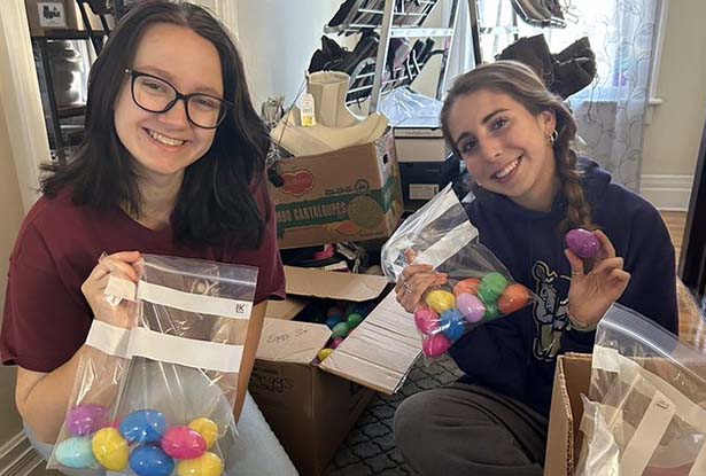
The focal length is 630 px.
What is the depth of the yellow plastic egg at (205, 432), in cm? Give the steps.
Endpoints: (193, 419), (215, 445)
True size: about 4.6 cm
Apparent size = sqrt((215 - 193)^2 + (445 - 419)^2) = 34 px
Distance from the camera = focal length * true size / apparent size = 630 * 4.6 / 34 = 85.2 cm
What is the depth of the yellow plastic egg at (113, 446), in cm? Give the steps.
Endpoints: (110, 426), (110, 471)
True size: about 5.8 cm
Apparent size = 471 - 426 = 45 px
Distance from the camera = focal length * true size / apparent size = 630 * 5.8 / 45 = 81.2 cm
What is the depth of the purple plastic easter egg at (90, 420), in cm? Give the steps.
Endpoints: (66, 420), (109, 420)
True size: about 5.7 cm
Apparent size = 109 - 66 = 43 px
Distance from the camera = focal length * true size / apparent size = 630 * 5.7 / 43 = 83.5 cm
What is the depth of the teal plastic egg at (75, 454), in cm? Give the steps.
Endpoints: (54, 457), (95, 457)
True size: about 5.3 cm
Apparent size = 95 - 54 = 41 px
Distance from the camera = focal length * true size / apparent size = 630 * 5.3 / 41 = 81.4 cm
